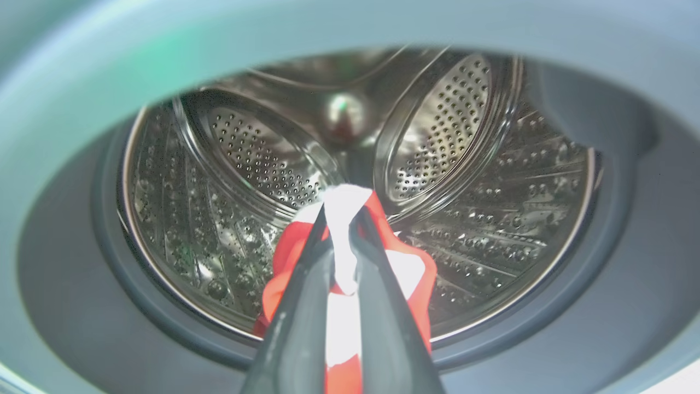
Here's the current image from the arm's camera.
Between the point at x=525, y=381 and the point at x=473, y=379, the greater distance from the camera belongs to the point at x=473, y=379.
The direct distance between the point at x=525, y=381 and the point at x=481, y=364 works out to 41 millimeters.
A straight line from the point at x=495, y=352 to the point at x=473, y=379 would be 31 millimeters long.
